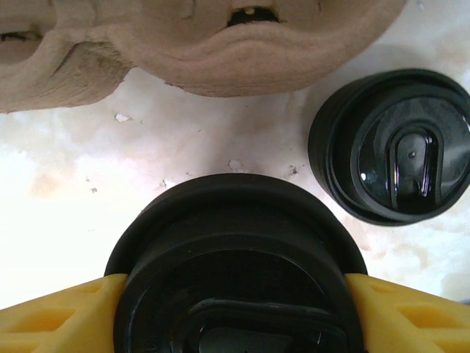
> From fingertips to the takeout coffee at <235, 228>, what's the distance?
About 2.9 centimetres.
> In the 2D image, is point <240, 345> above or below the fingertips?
Below.
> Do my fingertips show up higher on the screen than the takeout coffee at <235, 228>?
No.
